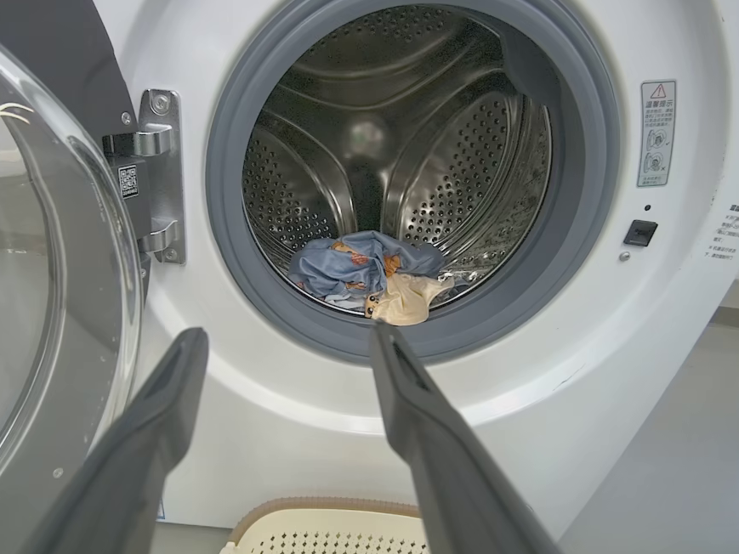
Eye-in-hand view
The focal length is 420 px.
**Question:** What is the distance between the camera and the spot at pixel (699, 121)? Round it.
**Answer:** About 34cm from the camera.

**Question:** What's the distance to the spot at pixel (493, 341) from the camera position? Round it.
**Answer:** It's about 43cm away.

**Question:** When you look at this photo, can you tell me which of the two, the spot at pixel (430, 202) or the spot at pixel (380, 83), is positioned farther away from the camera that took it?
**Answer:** My answer is the spot at pixel (430, 202).

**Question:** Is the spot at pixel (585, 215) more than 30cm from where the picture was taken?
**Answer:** yes

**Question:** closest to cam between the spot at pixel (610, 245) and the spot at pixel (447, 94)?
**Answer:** Closer: the spot at pixel (610, 245)

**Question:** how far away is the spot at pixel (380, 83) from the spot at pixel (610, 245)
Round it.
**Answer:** About 37cm, straight-line.

